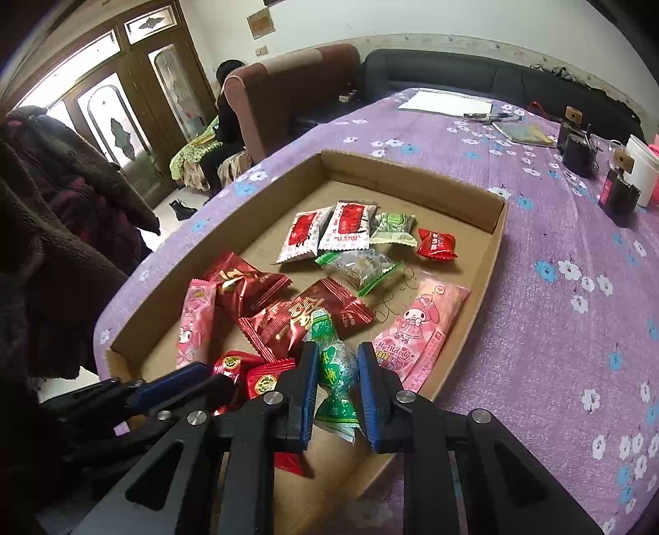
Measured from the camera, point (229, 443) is 6.3 centimetres away.
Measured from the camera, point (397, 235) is 17.5 centimetres away.
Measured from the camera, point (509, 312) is 14.7 centimetres away.
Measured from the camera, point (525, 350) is 12.8 centimetres away.
